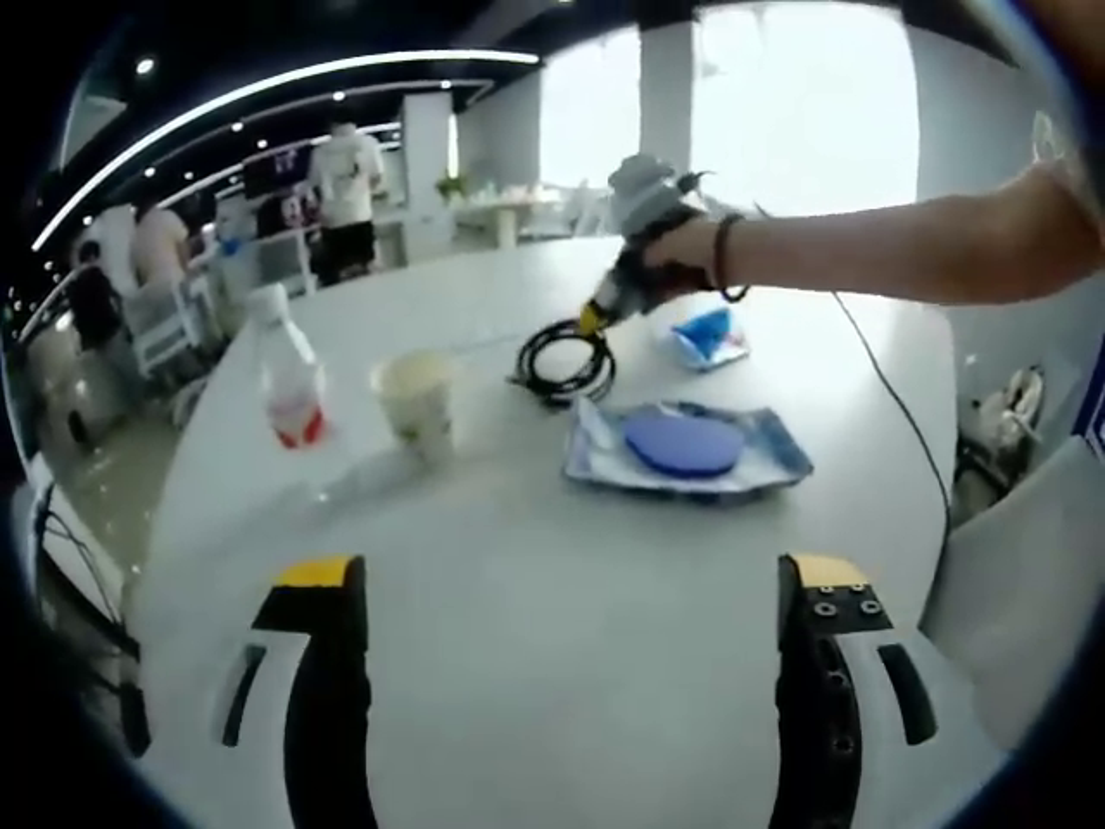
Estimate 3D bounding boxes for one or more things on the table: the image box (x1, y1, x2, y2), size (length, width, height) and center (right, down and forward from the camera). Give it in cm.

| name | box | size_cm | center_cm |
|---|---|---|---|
| small blue package | [563, 397, 813, 503] | [21.1, 10.4, 2.0] | [11.8, 3.1, 29.3] |

